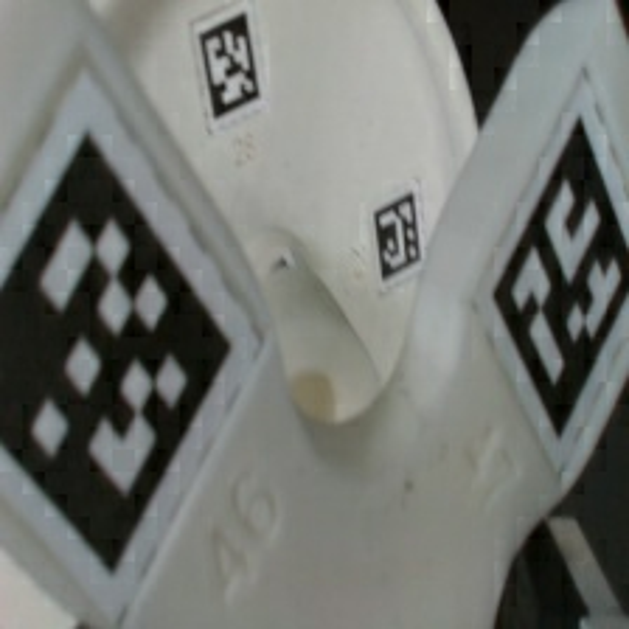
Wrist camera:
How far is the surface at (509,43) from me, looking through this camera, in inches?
8.4in
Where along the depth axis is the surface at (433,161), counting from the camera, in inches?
8.2in
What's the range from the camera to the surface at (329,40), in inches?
7.6in
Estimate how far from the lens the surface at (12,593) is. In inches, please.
6.7in
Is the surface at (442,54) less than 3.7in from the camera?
no
